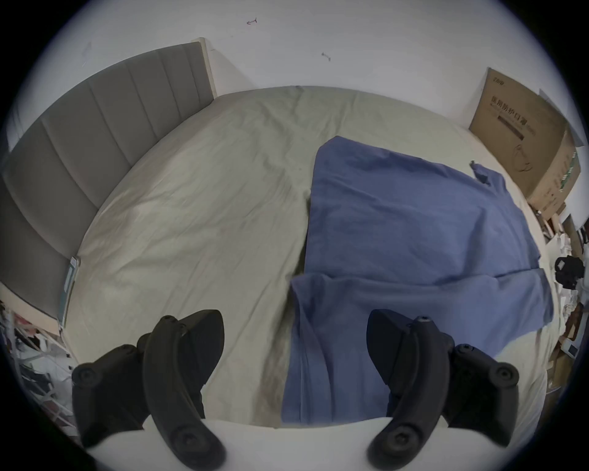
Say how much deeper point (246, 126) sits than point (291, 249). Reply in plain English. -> Point (246, 126) is more remote from the camera than point (291, 249) by 7.0 in.
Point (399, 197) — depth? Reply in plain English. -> The scene depth at point (399, 197) is 8.6 in.
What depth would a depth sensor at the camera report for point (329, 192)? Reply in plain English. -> Relative to the camera, point (329, 192) sits at a depth of 8.7 in.
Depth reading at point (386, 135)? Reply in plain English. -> Point (386, 135) sits 12.8 in from the camera.
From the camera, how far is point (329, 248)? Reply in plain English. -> The depth of point (329, 248) is 7.1 in.
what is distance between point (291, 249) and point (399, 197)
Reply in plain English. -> Between point (291, 249) and point (399, 197), the distance is 6.8 in.
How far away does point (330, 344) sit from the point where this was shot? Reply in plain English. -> The camera is separated from point (330, 344) by 5.1 in.
